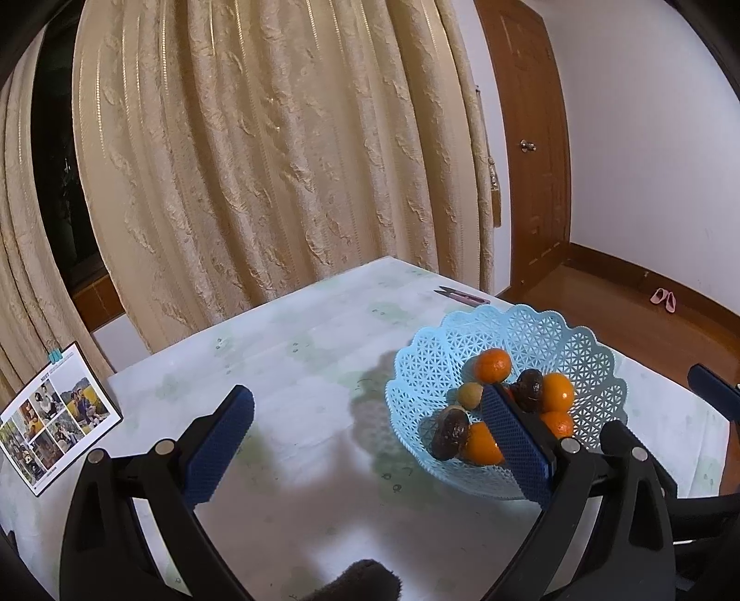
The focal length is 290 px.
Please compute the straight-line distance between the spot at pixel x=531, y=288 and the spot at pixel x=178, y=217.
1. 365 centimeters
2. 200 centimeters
2.
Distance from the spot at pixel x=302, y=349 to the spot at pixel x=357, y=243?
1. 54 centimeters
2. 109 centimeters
1.
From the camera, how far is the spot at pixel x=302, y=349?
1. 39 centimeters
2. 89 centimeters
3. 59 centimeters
1.
